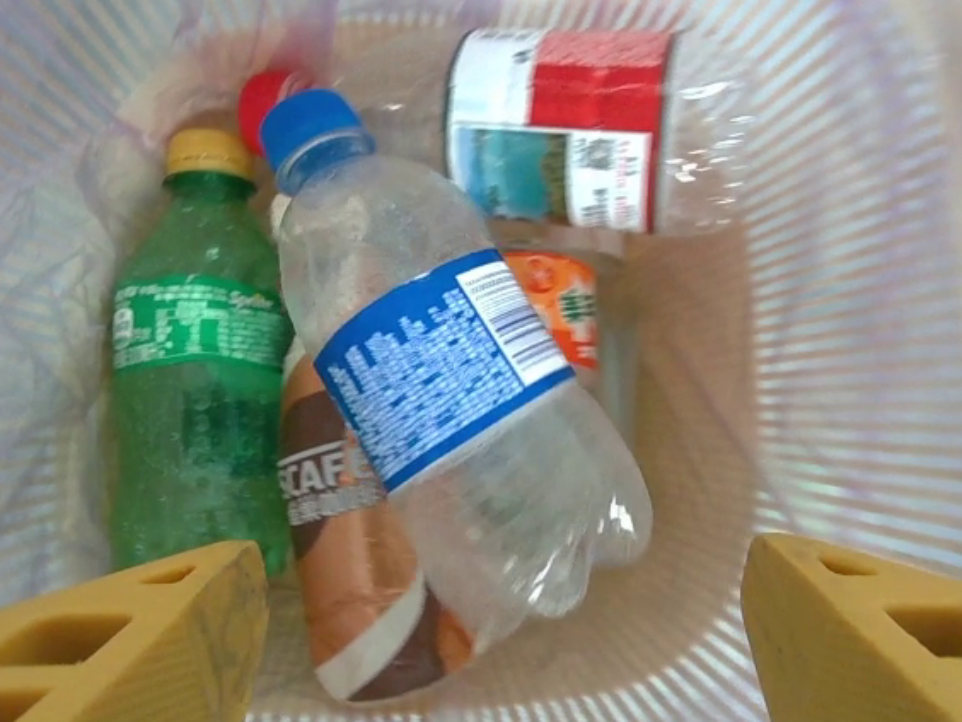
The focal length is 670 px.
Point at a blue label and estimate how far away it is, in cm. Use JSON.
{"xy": [454, 350], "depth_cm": 16.7}
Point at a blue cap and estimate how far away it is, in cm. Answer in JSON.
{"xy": [311, 115], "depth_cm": 20.6}
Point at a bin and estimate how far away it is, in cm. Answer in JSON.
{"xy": [841, 362], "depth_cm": 19.3}
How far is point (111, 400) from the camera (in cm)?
21.6
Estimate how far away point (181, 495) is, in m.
0.204
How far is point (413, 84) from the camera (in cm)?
21.6
